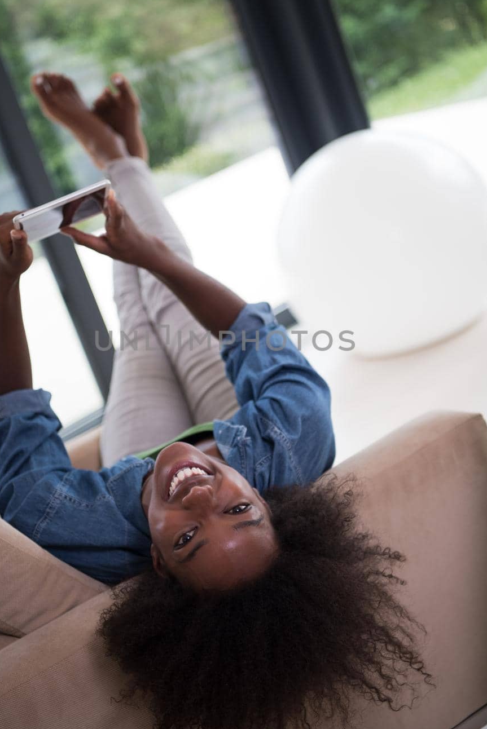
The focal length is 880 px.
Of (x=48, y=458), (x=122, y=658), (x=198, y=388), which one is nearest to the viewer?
(x=122, y=658)

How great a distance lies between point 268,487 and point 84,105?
5.29ft

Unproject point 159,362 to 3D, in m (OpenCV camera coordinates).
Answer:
(-0.21, 0.00, 2.23)

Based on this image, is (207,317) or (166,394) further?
(166,394)

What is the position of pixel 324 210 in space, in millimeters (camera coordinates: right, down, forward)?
(270, -515, 2919)

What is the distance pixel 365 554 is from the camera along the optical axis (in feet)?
4.37

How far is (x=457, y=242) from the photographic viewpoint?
2887 millimetres

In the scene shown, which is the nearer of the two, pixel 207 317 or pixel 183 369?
pixel 207 317

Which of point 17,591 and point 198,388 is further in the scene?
point 198,388

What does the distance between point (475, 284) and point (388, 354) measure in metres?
0.41

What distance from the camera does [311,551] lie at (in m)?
1.31

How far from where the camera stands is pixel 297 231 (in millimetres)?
2987

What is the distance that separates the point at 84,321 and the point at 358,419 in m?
1.15

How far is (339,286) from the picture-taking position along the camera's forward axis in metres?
2.93

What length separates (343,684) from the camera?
122 centimetres

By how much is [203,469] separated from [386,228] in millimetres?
1663

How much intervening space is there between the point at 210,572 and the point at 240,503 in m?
0.12

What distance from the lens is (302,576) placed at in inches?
49.0

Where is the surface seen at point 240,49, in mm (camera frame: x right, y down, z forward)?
(-15, -1411, 3875)

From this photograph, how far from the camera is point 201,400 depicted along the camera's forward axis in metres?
2.16

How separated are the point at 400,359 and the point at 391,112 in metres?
1.23

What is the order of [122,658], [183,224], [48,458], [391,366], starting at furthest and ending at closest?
1. [183,224]
2. [391,366]
3. [48,458]
4. [122,658]

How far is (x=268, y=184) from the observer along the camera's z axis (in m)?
4.00
